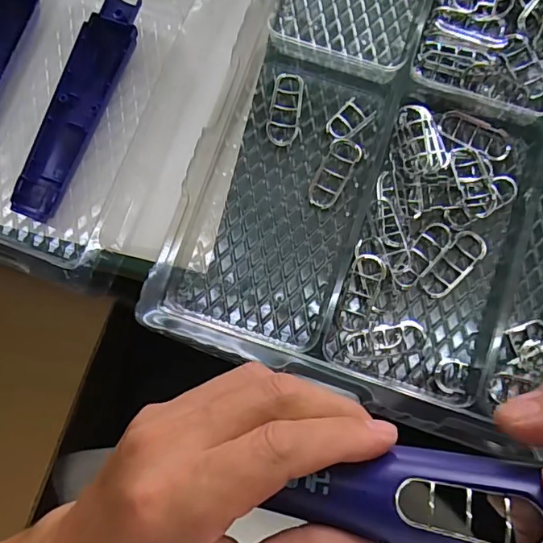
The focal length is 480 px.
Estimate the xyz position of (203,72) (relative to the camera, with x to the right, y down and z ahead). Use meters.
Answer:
(-0.051, -0.147, 0.354)

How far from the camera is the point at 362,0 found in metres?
0.360

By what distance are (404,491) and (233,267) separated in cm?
19.1

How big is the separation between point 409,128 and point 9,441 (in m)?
0.491

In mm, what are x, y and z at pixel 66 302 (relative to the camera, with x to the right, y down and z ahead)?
(-230, 35, 534)

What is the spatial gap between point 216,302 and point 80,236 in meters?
0.109

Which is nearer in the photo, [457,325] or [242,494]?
[242,494]

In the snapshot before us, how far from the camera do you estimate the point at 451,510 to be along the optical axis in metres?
0.169

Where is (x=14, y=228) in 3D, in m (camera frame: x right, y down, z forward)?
(-0.179, -0.030, 0.333)

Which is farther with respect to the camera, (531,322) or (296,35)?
(296,35)

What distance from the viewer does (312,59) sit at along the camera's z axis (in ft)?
1.148

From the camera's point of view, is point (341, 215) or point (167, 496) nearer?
point (167, 496)

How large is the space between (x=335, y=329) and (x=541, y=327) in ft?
0.446

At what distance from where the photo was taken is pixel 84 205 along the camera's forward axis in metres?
0.340

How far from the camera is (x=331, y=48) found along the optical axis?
1.156 ft

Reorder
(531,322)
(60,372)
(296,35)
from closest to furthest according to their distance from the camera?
(531,322) < (296,35) < (60,372)

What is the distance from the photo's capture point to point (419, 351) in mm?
318

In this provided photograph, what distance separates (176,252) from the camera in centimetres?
32.2

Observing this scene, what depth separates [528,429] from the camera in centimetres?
16.7

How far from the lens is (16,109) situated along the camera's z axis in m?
0.347

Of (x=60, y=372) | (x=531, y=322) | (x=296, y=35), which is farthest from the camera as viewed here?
(x=60, y=372)

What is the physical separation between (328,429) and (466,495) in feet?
0.175

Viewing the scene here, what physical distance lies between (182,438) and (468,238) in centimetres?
24.2
